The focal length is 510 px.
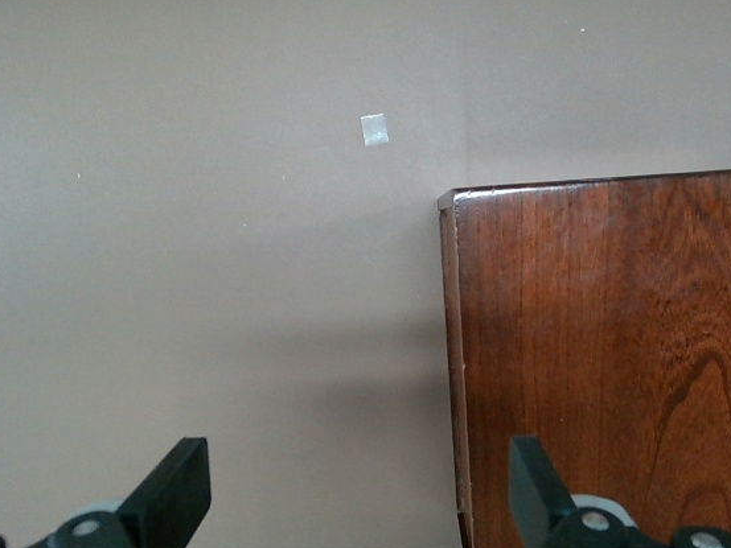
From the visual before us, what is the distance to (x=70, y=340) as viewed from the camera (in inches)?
22.31

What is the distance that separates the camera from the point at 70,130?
21.29 inches

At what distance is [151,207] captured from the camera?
54.3 cm

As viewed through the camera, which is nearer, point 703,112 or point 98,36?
point 703,112

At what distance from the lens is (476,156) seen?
0.511m

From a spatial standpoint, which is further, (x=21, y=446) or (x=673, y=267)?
(x=21, y=446)

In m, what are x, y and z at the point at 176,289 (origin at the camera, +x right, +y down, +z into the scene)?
(-0.199, 0.016, 0.551)

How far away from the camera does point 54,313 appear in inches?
22.24

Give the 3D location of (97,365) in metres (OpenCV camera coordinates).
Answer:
(-0.289, 0.098, 0.567)

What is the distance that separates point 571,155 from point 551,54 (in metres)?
0.101

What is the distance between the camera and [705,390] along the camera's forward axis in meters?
0.314

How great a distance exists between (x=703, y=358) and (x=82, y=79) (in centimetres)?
60.7

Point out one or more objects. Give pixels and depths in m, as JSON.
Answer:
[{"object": "small pale tape square", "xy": [376, 131], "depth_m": 0.516}]

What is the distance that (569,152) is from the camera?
503 mm

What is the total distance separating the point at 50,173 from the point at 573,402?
54.7 centimetres

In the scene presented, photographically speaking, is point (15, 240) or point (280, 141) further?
point (15, 240)

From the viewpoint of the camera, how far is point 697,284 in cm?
30.7

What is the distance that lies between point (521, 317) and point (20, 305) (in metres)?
0.531
